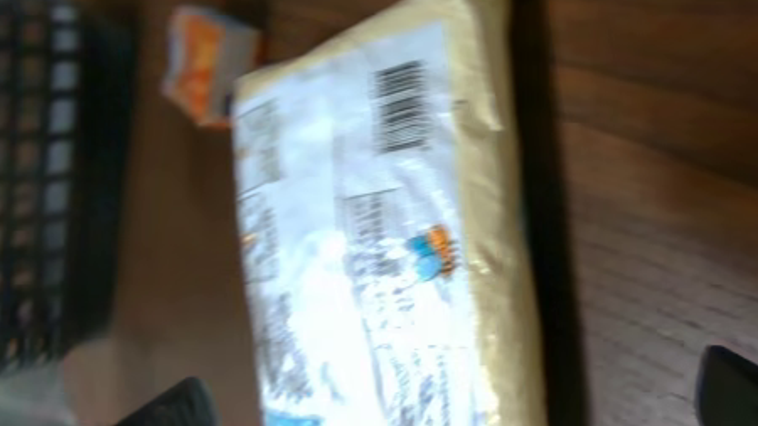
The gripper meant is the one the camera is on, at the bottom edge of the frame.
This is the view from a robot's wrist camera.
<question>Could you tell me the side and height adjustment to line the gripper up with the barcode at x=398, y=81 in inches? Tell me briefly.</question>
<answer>Go 0.4 inches to the left and 1.5 inches up.</answer>
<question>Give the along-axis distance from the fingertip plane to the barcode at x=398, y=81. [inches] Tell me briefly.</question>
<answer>Close to 3.4 inches.</answer>
